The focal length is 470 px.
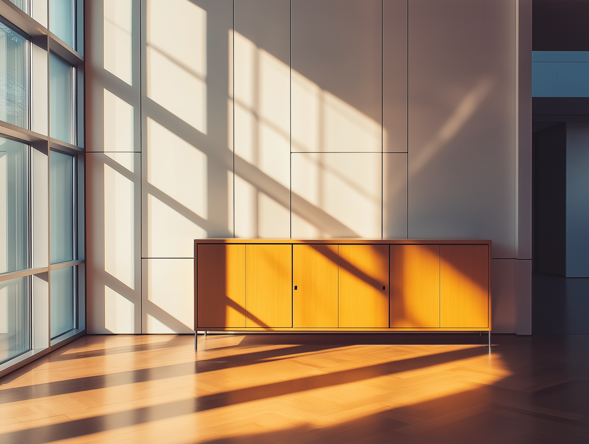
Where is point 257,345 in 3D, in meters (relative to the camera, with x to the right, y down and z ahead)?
(-0.39, 1.29, 4.89)

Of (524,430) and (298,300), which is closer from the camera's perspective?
(524,430)

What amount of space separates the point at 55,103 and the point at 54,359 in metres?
2.59

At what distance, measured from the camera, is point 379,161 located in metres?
5.34

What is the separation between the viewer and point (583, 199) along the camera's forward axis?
10.7 meters

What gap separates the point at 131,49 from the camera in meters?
5.34

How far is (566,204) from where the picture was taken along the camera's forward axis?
10664mm

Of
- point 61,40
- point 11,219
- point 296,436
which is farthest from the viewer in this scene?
point 61,40

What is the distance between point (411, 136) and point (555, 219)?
749 cm

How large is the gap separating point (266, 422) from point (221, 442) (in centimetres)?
36

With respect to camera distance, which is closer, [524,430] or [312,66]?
[524,430]

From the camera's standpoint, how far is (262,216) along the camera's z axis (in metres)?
5.32

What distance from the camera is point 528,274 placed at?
17.2 feet

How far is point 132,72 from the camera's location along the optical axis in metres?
5.35

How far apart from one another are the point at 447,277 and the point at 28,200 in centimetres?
414

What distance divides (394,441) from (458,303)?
96.0 inches

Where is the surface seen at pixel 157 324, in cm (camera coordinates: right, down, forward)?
(-156, 117, 534)

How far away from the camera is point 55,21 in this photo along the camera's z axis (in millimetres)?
4836

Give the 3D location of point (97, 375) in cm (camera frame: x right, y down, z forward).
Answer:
(-161, 126, 384)

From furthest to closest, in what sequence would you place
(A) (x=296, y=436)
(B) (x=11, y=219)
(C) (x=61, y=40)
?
(C) (x=61, y=40)
(B) (x=11, y=219)
(A) (x=296, y=436)

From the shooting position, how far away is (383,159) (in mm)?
5344

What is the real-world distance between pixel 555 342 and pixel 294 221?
3040 millimetres

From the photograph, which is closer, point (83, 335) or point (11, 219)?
point (11, 219)
